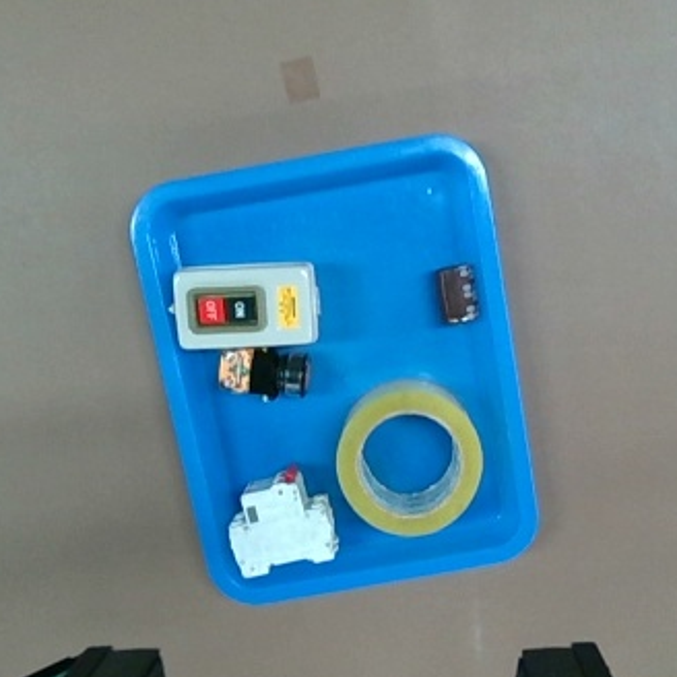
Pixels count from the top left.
**Which way across the photo must the blue tray near (x=490, y=296) be dragged so that it reaches the grey switch box near (x=244, y=306)? Pick right or left.
a: right b: left**
b

**Toward the tape near (x=411, y=459): must the grey switch box near (x=244, y=306) shift left or right in the frame?
a: right b: left**
a

**Based on the image, is the white breaker near (x=285, y=529) more than 5 cm across?
a: No b: Yes**
b

**With the white breaker near (x=285, y=529) as the goal, is the required motion of the blue tray near (x=490, y=296) to the left or to the right in the image?
a: left b: right**
a

**Is the blue tray near (x=490, y=296) located up or down from the tape near (x=411, y=459), as seen in the picture?
a: down b: up**
b

**If the white breaker near (x=285, y=529) were slid to the blue tray near (x=490, y=296), which way would it move in the image, down or up?
a: down b: up**
b

